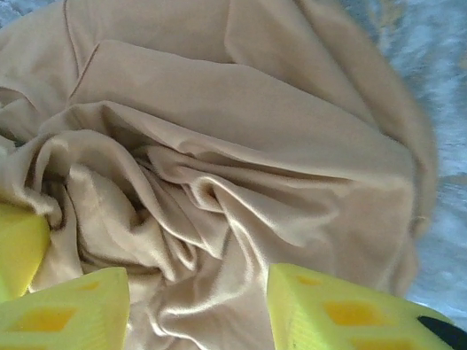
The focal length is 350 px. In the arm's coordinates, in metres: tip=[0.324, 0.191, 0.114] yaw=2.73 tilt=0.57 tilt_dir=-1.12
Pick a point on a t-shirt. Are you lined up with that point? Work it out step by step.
T-shirt: at (202, 204)
Spot straight below the gripper: (256, 225)
Offset right in the picture ≈ -0.024 m
Offset up in the picture ≈ 0.007 m
Picture right, in the arm's axes = (cos(yaw), sin(yaw)) = (cos(2.73), sin(2.73)) = (-0.916, 0.400)
Picture up, in the arm's axes = (-sin(yaw), cos(yaw)) = (-0.400, -0.916)
Move = offset right × picture right + offset up × picture up = -0.024 × (-0.916, 0.400) + 0.007 × (-0.400, -0.916) = (0.019, -0.016) m
Goal = tip + move = (0.324, 0.191) + (0.019, -0.016) = (0.343, 0.175) m
Length of the move = √(0.019² + (-0.016)²) = 0.025 m
Lined up (within 0.02 m)? 0.025 ≥ 0.02, so no
